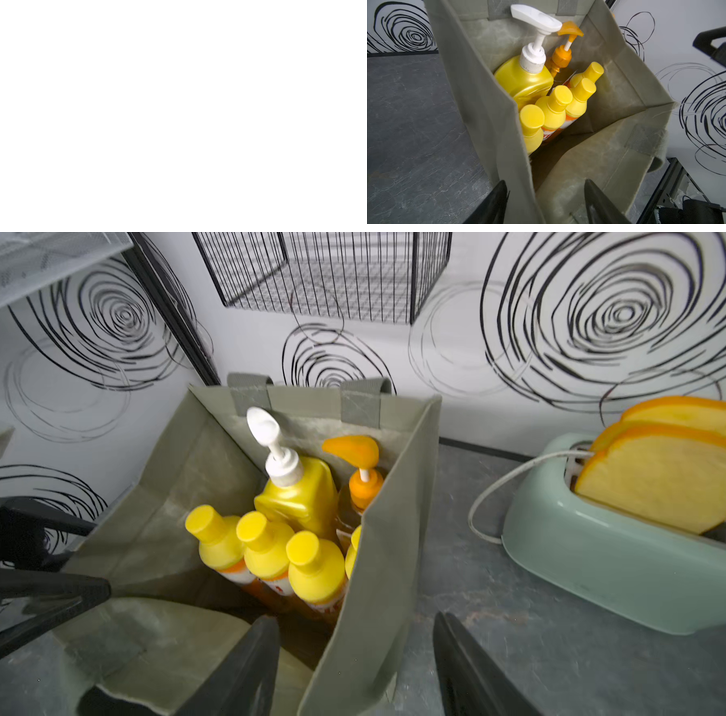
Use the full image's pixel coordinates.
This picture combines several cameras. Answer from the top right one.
Which is further off, pixel column 672, row 161 or the big yellow white-pump bottle at column 524, row 81?
Pixel column 672, row 161
Tell me the distance from the viewpoint to pixel column 656, row 34. Report lengths in m.
Around 0.520 m
Depth reading at pixel column 443, row 169 in m?
Around 0.274 m
between pixel column 432, row 203 and pixel column 533, row 15 which is further from camera
Pixel column 432, row 203
Find the distance between pixel column 427, row 168 and the camera. Report lengths in m.
Around 0.265 m
What's the z-distance of pixel column 688, row 33 from the camera in m?
Around 0.452 m
